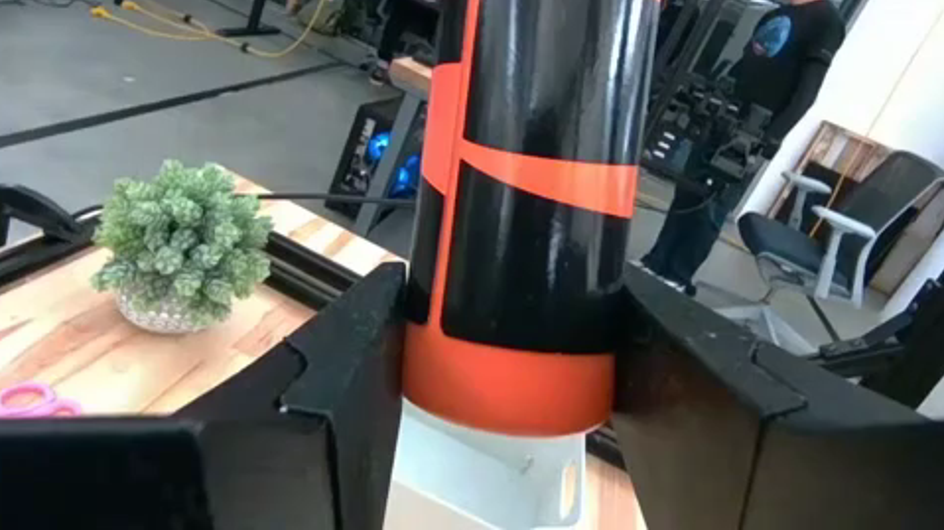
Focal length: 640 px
Planning a pinch grasp: is the spiky green plant narrower than the 30 centimeters finger gap? Yes or no? -> yes
depth of the spiky green plant
Measure in centimetres. A rough figure will do. Tell me briefly. -> The depth is 50 centimeters.
